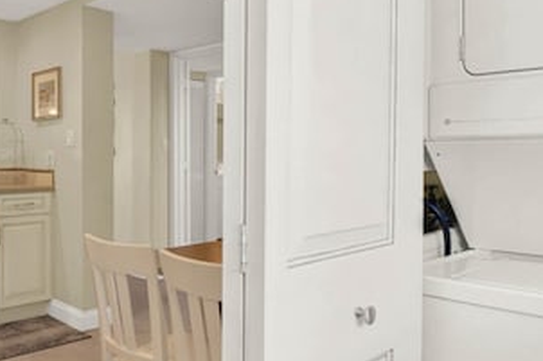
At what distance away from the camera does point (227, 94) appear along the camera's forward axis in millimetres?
1008

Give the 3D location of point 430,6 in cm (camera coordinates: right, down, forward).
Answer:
(44, -49, 155)

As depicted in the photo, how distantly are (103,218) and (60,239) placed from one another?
40 centimetres

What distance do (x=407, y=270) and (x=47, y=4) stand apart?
11.4 feet

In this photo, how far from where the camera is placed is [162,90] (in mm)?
5439

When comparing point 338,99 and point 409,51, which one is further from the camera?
point 409,51

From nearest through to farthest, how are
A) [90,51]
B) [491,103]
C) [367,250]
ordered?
[367,250] → [491,103] → [90,51]

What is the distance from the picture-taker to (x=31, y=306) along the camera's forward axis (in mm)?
3996

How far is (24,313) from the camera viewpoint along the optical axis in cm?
398

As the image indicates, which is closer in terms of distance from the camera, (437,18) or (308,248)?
(308,248)

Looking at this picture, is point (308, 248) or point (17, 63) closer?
point (308, 248)

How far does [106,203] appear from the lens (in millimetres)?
3888

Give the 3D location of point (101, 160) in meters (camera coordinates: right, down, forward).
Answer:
(-1.14, -0.14, 3.84)

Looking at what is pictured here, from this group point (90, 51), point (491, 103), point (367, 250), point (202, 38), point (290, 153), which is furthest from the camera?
point (202, 38)

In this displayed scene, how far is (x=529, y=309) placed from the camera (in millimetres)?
1263

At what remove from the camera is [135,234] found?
5.54 meters

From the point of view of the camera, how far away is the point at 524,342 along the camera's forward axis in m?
1.28

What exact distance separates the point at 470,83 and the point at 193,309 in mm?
953

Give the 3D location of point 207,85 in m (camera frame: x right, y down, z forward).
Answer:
(-0.65, -0.98, 5.77)

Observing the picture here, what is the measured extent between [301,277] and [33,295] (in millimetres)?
3427

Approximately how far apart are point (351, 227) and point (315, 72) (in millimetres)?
325

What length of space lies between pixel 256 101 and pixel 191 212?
187 inches

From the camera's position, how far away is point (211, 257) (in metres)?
2.16
